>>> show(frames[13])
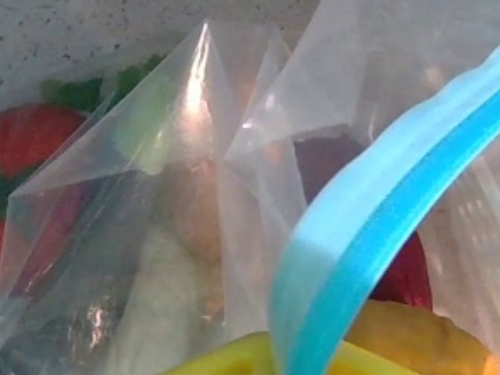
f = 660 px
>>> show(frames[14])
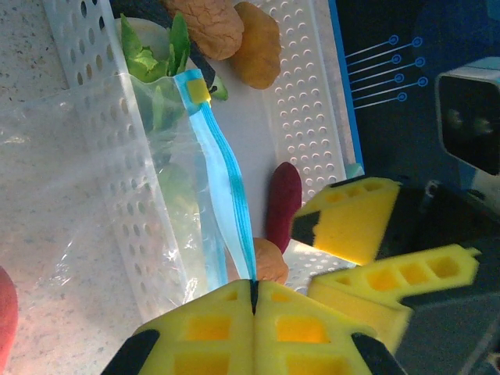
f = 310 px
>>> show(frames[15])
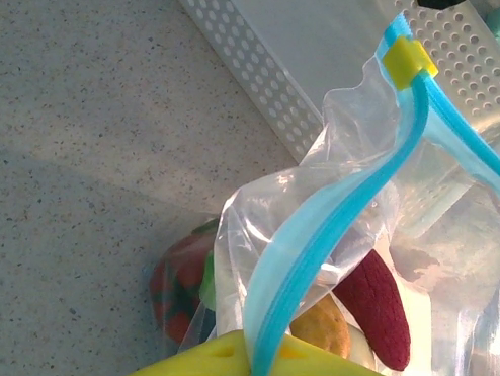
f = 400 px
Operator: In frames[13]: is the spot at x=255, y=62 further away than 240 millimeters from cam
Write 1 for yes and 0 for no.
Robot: 1
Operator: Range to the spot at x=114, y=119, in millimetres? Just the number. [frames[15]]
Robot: 352
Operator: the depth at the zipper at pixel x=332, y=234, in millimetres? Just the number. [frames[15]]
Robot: 75
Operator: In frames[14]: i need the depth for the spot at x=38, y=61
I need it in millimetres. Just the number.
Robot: 196
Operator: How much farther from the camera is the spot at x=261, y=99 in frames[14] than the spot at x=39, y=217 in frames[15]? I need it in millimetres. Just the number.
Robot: 66
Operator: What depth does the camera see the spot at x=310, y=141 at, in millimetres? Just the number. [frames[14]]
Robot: 364
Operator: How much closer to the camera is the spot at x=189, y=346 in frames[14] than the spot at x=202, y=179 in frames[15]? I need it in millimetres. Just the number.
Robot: 305
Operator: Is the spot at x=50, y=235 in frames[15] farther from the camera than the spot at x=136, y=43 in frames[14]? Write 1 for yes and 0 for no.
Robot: 1
